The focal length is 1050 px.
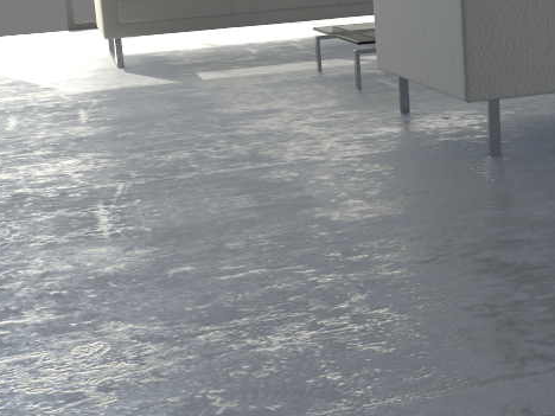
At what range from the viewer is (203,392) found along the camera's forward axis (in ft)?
5.05

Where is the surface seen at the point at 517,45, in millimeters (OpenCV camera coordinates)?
(637, -429, 2736)

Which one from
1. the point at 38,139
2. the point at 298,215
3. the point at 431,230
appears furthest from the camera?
the point at 38,139

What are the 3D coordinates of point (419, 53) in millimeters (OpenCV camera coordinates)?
(417, -453, 3058)

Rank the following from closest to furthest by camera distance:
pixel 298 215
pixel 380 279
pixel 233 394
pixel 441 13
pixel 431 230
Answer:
1. pixel 233 394
2. pixel 380 279
3. pixel 431 230
4. pixel 298 215
5. pixel 441 13

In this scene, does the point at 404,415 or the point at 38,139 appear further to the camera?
the point at 38,139

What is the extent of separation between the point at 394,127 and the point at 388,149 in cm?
33

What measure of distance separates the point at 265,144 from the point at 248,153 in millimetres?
128

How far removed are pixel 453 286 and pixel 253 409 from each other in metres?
0.54

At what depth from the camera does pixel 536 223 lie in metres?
2.19

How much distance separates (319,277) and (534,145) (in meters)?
1.17

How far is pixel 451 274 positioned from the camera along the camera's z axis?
1932 millimetres

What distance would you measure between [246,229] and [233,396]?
84 cm

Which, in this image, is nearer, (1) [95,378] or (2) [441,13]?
(1) [95,378]

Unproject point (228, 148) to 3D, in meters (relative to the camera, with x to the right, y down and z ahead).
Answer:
(-0.15, -0.18, 3.18)

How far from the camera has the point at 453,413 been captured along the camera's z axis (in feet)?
4.62

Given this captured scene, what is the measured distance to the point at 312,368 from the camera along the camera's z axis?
1.59m

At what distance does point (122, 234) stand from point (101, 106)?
189 cm

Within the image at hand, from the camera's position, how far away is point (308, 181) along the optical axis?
106 inches

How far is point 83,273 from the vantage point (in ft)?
6.96

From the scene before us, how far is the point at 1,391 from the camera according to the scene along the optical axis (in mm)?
1606

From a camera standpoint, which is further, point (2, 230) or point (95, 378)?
point (2, 230)

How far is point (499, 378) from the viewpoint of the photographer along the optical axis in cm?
150
